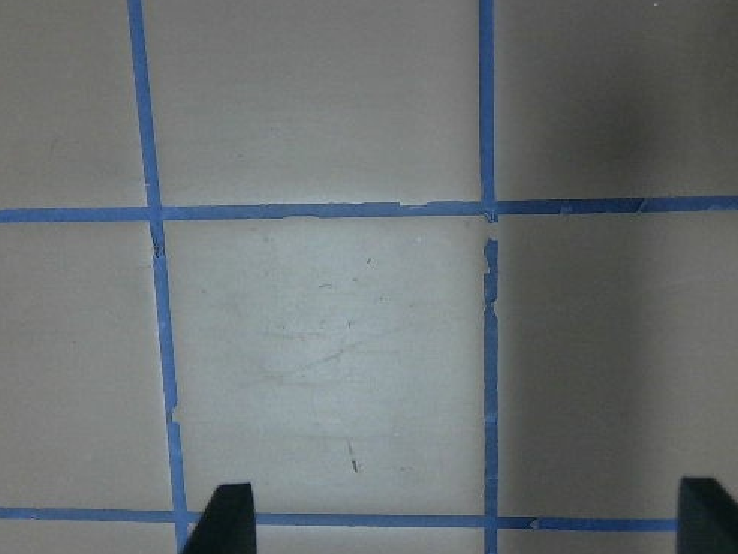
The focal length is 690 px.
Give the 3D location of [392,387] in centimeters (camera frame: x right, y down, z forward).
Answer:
(1.8, 8.0, 50.6)

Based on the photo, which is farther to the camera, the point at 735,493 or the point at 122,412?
the point at 122,412

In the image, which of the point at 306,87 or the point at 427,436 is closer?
the point at 306,87

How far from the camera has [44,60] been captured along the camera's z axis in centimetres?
48.9

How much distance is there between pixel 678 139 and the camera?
445mm

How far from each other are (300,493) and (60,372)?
0.201 metres

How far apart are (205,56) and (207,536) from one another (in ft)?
1.336

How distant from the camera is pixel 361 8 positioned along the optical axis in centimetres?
45.4

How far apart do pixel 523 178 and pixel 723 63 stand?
14.7cm

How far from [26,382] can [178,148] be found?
0.217 metres

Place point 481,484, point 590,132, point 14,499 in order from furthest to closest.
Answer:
point 14,499
point 481,484
point 590,132

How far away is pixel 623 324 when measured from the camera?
0.475 meters

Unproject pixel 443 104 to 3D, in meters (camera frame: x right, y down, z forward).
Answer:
(0.050, -0.116, 0.460)

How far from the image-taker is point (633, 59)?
43.8 centimetres

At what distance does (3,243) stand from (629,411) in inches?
18.42

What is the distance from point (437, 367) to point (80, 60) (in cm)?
32.9

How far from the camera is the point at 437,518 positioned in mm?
522

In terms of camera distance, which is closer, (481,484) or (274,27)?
(274,27)

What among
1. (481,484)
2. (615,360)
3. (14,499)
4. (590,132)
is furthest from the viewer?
(14,499)

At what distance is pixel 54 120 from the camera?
497 mm

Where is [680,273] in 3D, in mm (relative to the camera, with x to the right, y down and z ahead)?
(212, -2, 463)

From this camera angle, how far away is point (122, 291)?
517mm

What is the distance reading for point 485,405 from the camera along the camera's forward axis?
500 millimetres
